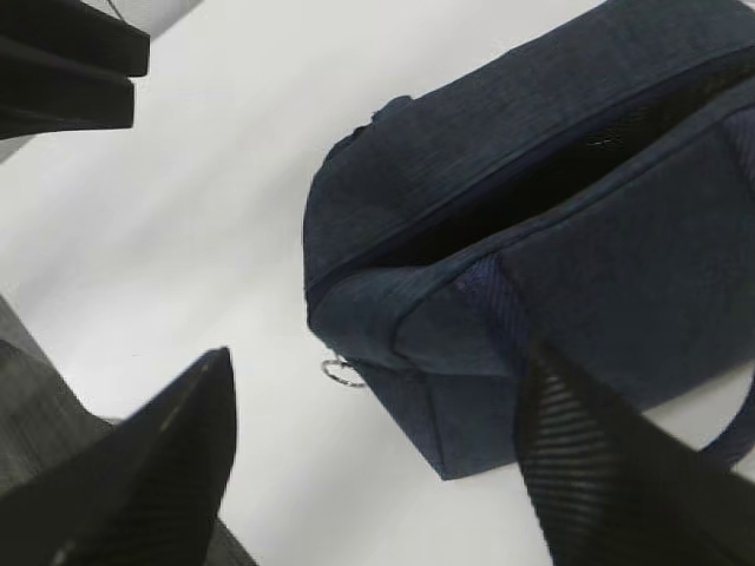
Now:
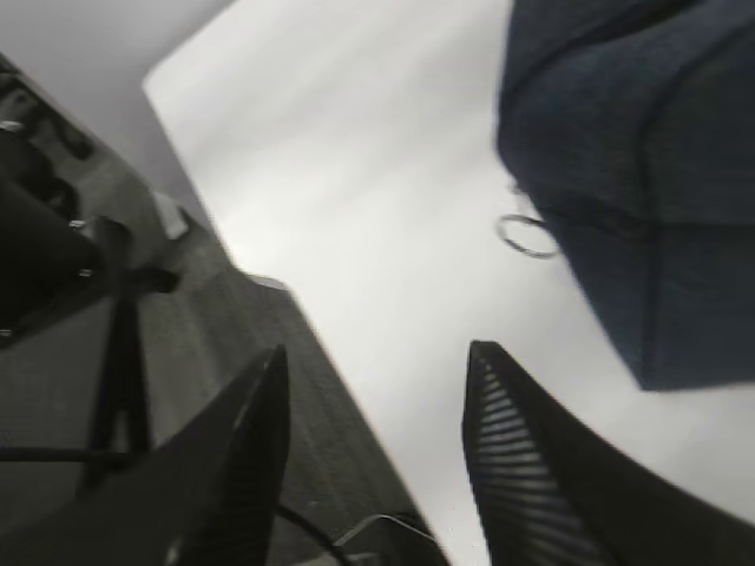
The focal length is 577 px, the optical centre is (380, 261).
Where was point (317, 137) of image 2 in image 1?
[157, 275]
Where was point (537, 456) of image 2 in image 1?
on the gripper
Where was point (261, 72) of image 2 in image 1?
[93, 209]
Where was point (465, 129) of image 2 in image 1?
[292, 266]
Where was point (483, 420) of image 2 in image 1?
on the gripper
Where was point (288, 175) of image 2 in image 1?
[129, 313]
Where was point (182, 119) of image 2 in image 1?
[7, 257]
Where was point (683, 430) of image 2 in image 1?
[470, 508]
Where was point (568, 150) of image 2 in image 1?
[354, 339]
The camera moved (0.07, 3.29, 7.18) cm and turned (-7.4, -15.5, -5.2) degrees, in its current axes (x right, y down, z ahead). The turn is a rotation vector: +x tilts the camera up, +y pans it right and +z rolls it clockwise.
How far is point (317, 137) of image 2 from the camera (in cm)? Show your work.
Match in image 1: (157, 275)
Lens distortion: small
Corrected for the turn = (157, 275) rotated by (7.4, 15.5, 5.2) degrees = (325, 189)
Disparity in y = 189 − 137 = 52 px
Pixels from centre = 189 − 261 = -72 px
Depth = (focal length × move down − pixels from centre × move ahead) / disparity = (577 × 3.29 − (-72) × 7.18) / 52 = (1898.33 − (-516.96)) / 52 = 2415.29 / 52 = 46.4 cm
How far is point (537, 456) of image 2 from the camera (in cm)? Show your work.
Match in image 1: it moves with the camera, so can't triangulate
Estimated depth ≈ 7.8 cm
